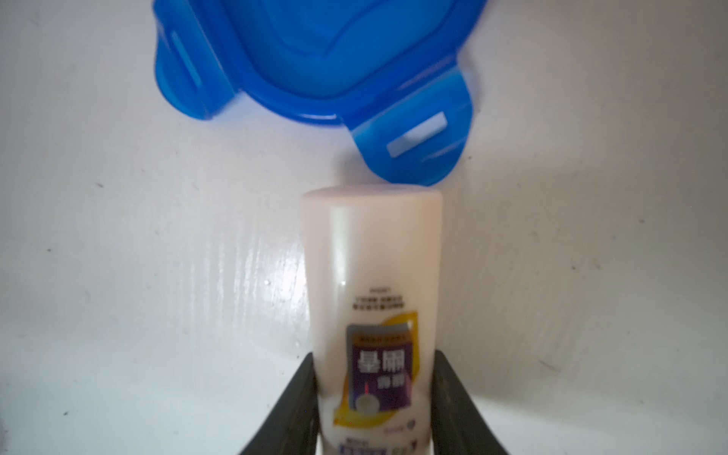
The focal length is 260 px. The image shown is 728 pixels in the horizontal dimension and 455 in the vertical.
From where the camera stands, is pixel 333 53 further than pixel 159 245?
No

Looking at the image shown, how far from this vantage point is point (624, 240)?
85 millimetres

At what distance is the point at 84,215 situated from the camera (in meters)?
0.10

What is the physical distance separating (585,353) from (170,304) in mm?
162

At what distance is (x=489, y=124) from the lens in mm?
82

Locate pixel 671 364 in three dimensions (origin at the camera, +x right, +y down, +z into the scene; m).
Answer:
(0.110, 0.048, 0.093)

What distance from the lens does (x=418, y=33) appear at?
0.234ft

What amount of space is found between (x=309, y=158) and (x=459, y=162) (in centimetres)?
5.1

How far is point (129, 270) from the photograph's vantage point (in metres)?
0.10

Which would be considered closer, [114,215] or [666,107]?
[666,107]

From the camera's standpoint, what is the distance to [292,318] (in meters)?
0.10

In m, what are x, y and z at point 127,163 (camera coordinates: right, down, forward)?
(-0.088, -0.020, 0.092)

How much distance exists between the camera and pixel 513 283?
9.2 centimetres

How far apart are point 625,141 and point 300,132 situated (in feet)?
0.34

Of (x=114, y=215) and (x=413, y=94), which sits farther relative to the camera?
(x=114, y=215)

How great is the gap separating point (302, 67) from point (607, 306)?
0.13m

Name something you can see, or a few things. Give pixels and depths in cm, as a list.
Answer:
- loose blue lid (315,59): 7.5 cm

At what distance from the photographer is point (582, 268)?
0.290ft
